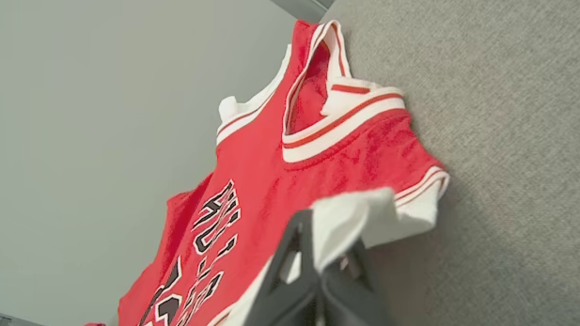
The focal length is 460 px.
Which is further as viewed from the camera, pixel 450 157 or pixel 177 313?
pixel 177 313

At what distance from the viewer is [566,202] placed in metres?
0.150

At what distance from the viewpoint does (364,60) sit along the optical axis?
0.308 meters

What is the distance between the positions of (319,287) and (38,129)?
35.32 inches

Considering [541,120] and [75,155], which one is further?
[75,155]

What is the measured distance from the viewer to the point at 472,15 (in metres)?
0.232

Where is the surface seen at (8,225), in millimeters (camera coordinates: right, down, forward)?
(-580, 130, 957)

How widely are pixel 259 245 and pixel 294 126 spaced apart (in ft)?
0.306

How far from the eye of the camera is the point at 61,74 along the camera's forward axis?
79.6 cm

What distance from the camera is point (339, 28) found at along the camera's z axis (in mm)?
349

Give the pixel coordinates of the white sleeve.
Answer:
(360, 211)

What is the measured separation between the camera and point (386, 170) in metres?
0.216

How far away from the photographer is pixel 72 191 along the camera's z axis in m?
0.926

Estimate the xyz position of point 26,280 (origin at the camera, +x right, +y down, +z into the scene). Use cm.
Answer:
(-59.5, 26.6, 104.2)

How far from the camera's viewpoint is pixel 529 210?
159 mm

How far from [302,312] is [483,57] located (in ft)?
0.573

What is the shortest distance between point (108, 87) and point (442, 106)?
2.357ft

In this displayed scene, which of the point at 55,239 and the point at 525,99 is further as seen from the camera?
the point at 55,239
